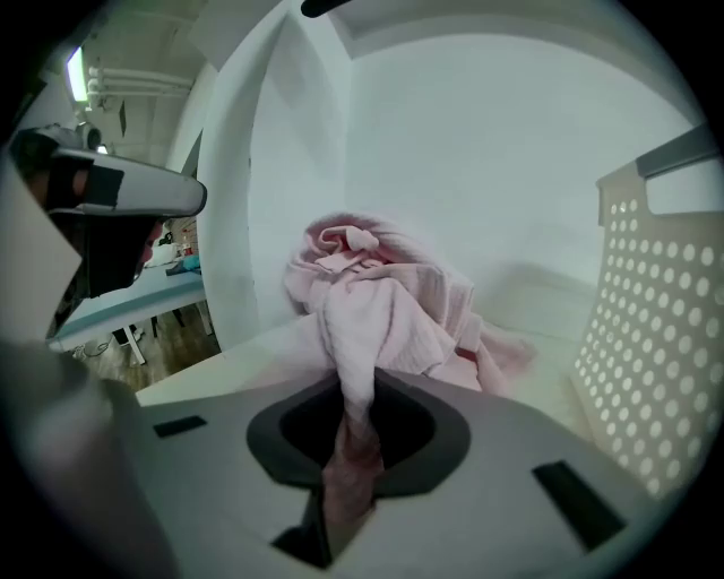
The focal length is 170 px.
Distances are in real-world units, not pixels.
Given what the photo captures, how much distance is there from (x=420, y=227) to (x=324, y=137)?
22.4cm

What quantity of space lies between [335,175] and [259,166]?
0.144m

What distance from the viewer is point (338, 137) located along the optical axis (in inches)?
10.03

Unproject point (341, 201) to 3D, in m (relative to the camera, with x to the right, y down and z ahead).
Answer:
(-0.038, -0.163, 0.299)

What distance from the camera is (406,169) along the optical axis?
0.778ft

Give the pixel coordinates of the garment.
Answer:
(373, 295)

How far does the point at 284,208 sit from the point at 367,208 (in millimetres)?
143

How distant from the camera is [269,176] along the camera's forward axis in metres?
0.180

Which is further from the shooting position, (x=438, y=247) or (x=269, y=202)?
(x=438, y=247)

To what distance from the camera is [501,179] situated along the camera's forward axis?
0.174 metres

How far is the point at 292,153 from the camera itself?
195 mm

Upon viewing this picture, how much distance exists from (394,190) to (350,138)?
0.149 m

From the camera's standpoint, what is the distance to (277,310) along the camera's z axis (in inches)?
9.02

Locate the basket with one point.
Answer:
(662, 340)

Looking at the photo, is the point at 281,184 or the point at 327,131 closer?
the point at 281,184

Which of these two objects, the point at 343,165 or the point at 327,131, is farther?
the point at 343,165

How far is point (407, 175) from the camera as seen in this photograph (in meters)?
0.240

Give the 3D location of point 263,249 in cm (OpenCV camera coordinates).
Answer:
(-12.6, -5.0, 19.9)

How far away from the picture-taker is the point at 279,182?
0.635 ft
